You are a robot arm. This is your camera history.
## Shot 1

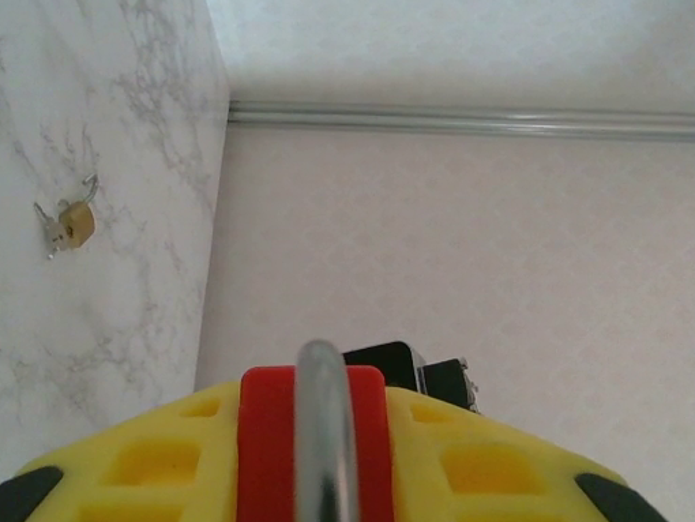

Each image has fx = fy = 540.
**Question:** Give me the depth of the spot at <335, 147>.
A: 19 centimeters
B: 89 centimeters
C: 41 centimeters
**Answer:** B

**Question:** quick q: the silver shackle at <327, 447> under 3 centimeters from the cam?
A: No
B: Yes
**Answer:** A

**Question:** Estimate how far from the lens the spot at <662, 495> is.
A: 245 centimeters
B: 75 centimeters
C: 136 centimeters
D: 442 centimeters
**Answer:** B

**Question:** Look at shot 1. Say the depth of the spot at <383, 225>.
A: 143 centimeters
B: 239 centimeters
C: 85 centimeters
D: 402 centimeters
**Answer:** C

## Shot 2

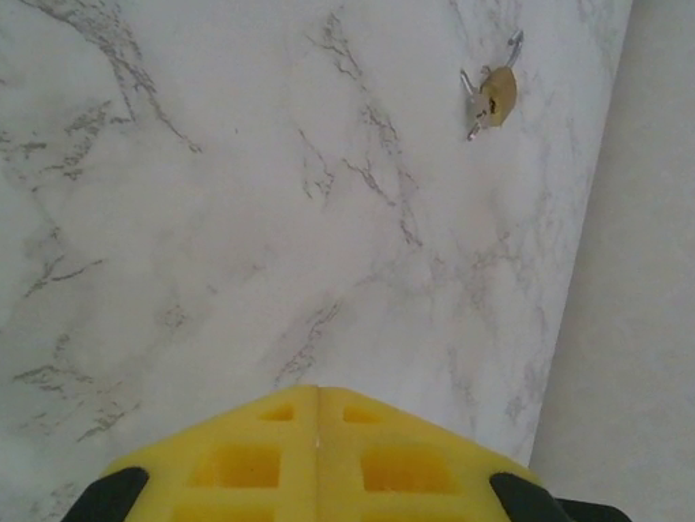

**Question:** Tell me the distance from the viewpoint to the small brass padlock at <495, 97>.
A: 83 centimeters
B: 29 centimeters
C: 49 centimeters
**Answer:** B

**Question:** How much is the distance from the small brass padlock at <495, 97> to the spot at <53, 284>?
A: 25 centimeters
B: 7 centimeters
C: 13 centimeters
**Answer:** A

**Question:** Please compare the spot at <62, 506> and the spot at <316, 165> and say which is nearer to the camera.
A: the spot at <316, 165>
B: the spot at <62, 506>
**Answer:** B

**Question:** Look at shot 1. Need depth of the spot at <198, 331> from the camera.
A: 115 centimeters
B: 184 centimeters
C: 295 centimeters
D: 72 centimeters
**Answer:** D

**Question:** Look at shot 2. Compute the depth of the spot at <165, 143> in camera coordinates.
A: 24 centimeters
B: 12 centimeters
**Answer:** B

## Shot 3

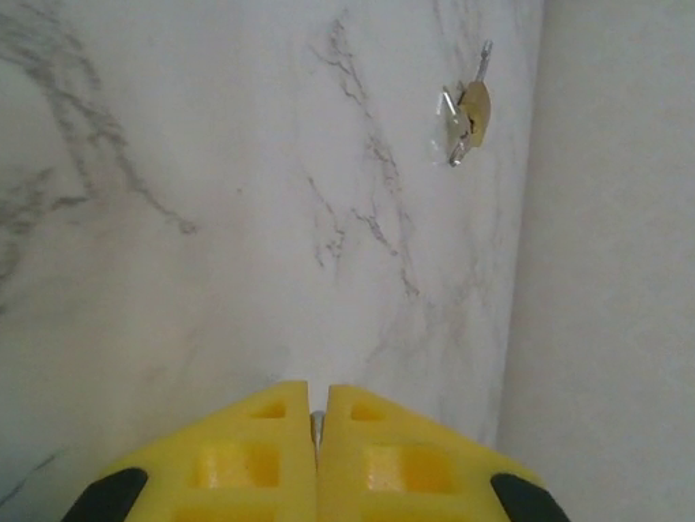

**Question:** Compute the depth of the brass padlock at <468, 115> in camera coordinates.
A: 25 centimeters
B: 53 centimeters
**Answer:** A

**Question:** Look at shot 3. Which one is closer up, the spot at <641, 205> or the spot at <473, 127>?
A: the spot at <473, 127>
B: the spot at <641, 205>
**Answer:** A

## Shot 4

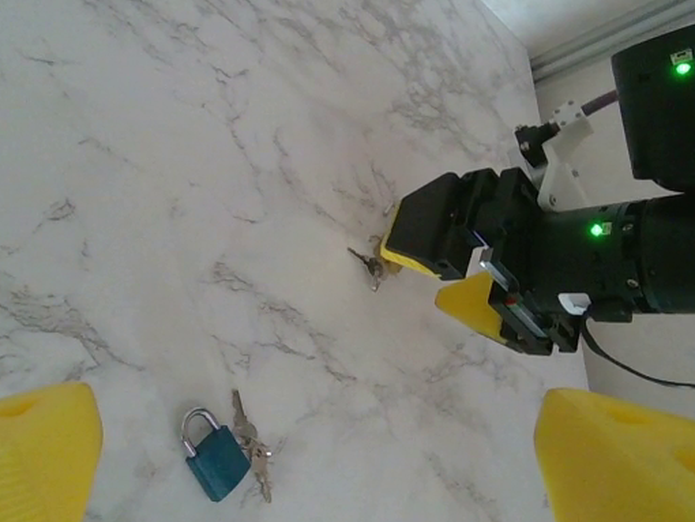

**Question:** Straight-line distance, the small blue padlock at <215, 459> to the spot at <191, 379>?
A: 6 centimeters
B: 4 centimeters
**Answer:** B

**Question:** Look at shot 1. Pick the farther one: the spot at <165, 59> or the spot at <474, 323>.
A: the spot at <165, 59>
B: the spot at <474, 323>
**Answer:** B

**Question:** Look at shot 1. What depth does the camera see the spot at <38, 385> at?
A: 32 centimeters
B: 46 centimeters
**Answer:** A

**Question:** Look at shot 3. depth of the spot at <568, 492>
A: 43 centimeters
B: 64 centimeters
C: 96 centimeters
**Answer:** B

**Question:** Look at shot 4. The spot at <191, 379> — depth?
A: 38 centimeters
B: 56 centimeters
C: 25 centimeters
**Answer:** C

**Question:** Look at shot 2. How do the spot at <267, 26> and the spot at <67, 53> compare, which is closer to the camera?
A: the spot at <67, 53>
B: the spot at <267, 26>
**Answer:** A

